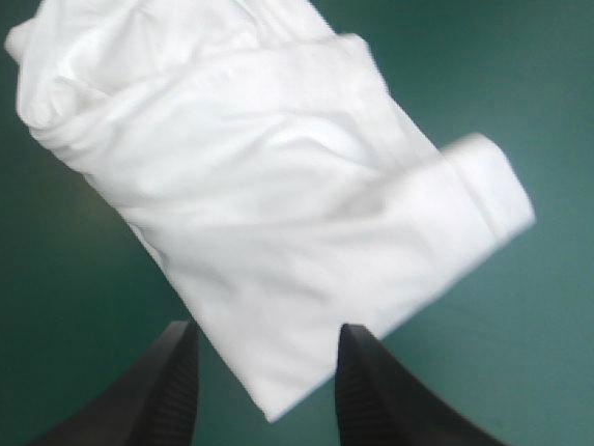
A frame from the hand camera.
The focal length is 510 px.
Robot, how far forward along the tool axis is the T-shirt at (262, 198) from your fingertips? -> 16.9 cm.
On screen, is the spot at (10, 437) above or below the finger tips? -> Below.
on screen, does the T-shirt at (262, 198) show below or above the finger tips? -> Above.
